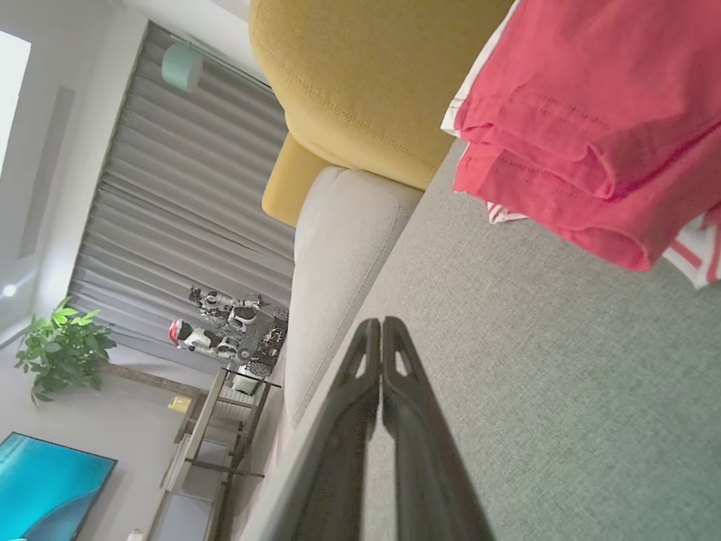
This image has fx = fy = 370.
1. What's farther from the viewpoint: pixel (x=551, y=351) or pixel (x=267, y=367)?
pixel (x=267, y=367)
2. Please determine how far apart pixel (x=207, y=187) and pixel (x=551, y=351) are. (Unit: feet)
12.7 ft
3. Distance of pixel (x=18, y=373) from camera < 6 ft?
no
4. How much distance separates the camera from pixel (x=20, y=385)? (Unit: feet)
9.6 ft
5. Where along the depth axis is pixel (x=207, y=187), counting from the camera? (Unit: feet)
11.9 ft
